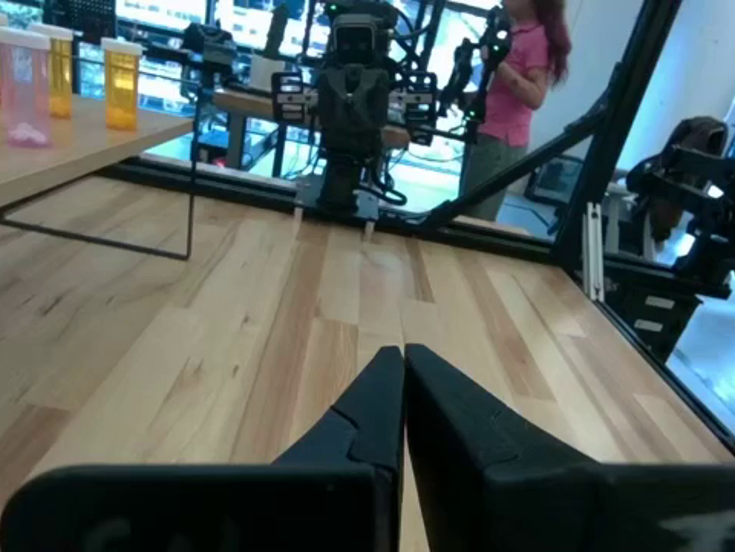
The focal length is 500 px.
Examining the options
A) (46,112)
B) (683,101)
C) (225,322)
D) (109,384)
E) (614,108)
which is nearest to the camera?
(46,112)

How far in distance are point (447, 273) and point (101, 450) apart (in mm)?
467

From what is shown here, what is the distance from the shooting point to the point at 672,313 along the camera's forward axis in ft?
2.654

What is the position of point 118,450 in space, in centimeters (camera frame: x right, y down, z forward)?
(-14.5, 10.1, 28.2)

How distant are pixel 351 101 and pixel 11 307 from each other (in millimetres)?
369

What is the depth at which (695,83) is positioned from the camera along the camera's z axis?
3.772 meters

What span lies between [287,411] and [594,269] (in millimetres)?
535

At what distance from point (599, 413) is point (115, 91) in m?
0.473

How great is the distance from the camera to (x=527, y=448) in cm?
6.2

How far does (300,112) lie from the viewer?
572 mm

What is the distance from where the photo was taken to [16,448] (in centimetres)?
26.6

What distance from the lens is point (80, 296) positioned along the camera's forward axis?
16.58 inches

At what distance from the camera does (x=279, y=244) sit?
62.5cm

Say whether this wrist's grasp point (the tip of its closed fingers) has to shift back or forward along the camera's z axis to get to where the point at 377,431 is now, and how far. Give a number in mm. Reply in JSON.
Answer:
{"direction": "back", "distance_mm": 43}

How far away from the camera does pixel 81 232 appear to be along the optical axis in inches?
21.04

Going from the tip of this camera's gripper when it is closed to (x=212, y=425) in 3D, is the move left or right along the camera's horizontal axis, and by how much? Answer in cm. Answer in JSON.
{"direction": "left", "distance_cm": 10.8}

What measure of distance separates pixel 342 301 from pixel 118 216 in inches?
11.82

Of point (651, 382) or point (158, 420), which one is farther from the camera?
point (651, 382)

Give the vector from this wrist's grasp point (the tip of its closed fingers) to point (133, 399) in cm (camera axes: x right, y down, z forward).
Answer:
(-16.2, 6.2, 21.3)

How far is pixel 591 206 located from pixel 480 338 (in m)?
0.357

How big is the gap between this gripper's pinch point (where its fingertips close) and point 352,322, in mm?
376

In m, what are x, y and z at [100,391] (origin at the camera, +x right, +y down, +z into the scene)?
(-0.177, 0.077, 0.322)

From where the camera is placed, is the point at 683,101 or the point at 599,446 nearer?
the point at 599,446

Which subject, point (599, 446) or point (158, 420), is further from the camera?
point (599, 446)

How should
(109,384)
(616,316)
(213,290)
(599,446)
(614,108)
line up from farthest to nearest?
(614,108) > (616,316) > (213,290) > (599,446) > (109,384)

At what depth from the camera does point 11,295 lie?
399 mm

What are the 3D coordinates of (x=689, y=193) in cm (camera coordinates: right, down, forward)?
(51.4, -13.1, 79.9)
